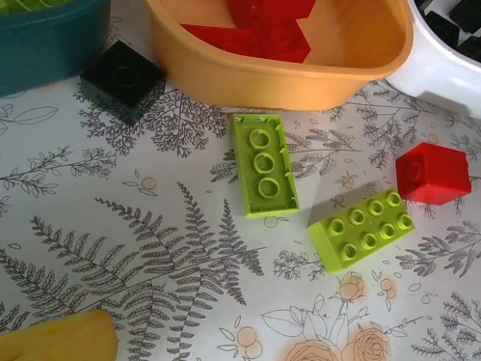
If the left half of the photo were blacked out, could you still see the red lego located at 433,171? -> yes
Facing the same way as the lens, would the red lego located at 433,171 be off to your right or left? -> right
Turn this picture through a half turn: is the narrow lime brick located at 362,229 then on the left or right of it? -> left
